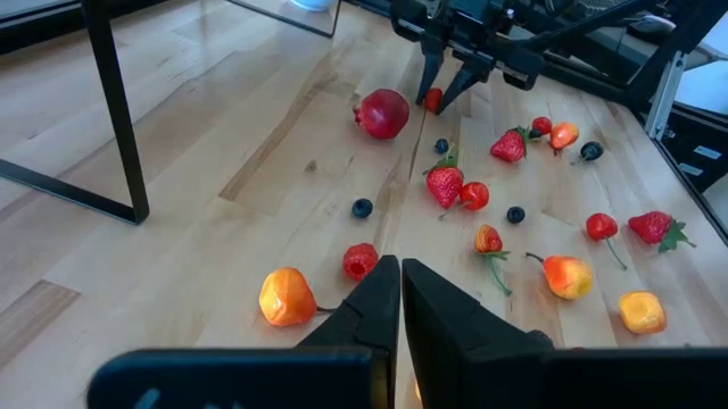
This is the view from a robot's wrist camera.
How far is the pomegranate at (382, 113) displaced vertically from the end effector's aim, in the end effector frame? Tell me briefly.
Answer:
Should be 2.0 centimeters up.
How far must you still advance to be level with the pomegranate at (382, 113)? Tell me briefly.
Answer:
Approximately 27.4 centimeters.
